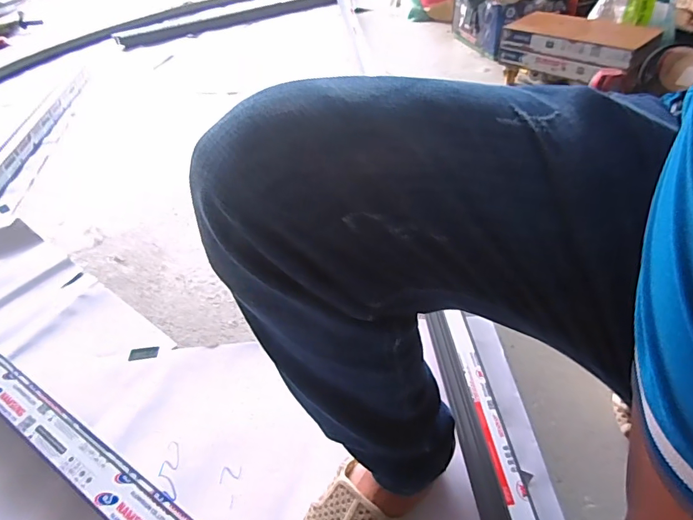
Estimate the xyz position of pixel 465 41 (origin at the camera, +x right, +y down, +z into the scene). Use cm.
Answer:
(50.4, -92.7, 187.1)

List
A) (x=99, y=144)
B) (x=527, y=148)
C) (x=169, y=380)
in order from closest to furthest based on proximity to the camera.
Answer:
(x=527, y=148), (x=169, y=380), (x=99, y=144)

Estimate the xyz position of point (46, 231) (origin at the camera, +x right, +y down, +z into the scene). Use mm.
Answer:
(-755, -72, 1143)

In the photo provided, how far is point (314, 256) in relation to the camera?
269 mm

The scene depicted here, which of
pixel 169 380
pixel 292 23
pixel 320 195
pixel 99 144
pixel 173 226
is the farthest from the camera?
pixel 292 23

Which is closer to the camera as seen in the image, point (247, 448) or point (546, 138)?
point (546, 138)

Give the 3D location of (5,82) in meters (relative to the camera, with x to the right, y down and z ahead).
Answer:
(-1.481, -0.771, 1.974)

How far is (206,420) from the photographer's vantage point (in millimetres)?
713

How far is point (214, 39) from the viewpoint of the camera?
7.630 ft

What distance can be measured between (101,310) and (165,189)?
1.615 ft

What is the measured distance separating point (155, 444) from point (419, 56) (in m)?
1.698

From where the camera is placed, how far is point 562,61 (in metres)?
1.316

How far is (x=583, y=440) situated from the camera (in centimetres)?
62.6

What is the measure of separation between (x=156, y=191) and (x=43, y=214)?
28.4 cm

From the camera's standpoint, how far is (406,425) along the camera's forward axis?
0.442 meters

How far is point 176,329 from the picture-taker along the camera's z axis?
0.863 m

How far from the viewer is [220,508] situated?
615 millimetres

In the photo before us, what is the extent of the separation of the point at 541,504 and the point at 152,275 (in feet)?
2.800

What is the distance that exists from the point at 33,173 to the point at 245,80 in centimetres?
84.5

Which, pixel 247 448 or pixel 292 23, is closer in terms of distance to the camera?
pixel 247 448

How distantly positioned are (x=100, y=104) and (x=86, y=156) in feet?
1.574

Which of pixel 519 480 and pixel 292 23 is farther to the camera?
pixel 292 23

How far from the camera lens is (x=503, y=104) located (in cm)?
30.4
